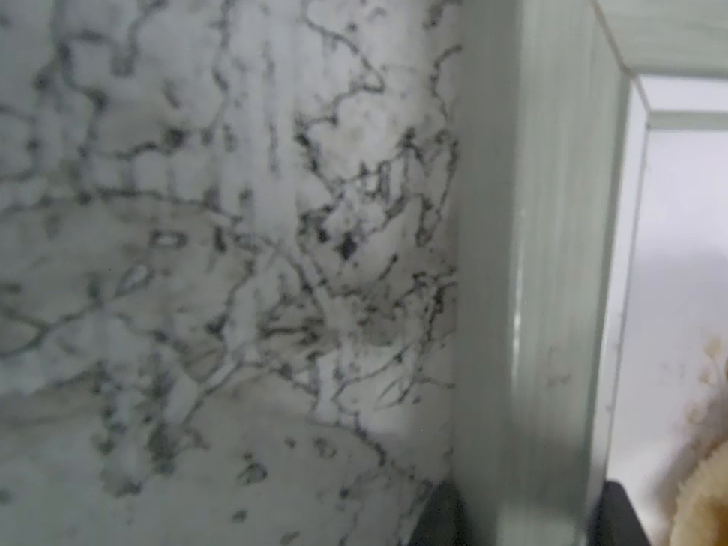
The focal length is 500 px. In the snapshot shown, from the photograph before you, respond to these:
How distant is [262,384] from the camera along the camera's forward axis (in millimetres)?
80

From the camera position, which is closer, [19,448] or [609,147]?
[609,147]

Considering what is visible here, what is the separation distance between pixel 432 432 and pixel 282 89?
57 millimetres

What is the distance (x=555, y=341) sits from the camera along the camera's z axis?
0.06 meters

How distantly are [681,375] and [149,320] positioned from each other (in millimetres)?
87

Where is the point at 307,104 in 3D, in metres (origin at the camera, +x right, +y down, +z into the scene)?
(-0.007, -0.020, 0.067)

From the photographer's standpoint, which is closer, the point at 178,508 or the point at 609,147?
the point at 609,147

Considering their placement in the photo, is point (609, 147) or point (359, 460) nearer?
point (609, 147)

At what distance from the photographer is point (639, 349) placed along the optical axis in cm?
8.1

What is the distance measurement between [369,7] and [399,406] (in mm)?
57

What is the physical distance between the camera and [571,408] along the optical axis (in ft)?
0.22

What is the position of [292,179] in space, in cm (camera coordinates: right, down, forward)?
(-0.9, -1.2, 7.0)

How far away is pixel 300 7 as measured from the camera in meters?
0.06

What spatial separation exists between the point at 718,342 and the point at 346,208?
74 mm

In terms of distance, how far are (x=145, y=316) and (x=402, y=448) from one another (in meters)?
0.04

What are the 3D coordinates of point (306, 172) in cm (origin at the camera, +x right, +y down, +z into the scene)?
(-0.7, -1.3, 7.0)

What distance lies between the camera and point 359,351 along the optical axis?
3.21 inches

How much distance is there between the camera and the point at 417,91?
0.223 ft

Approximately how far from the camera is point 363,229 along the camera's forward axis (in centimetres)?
7.4

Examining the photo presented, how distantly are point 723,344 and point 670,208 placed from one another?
0.109 feet

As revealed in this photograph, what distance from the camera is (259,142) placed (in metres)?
0.07
